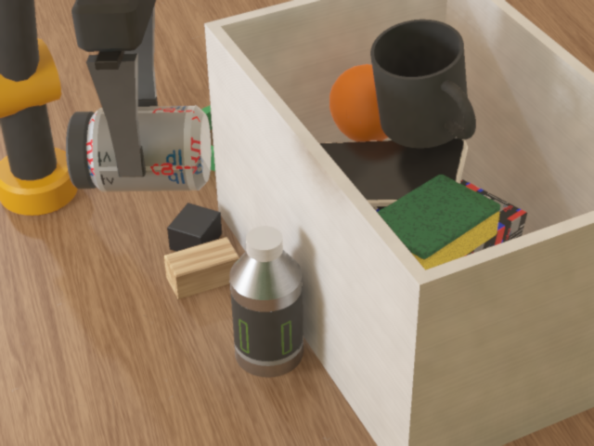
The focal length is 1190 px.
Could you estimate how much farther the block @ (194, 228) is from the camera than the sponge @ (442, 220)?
~0.187 m

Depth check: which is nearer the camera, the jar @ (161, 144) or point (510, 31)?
The jar @ (161, 144)

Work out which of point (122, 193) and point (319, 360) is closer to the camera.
Point (319, 360)

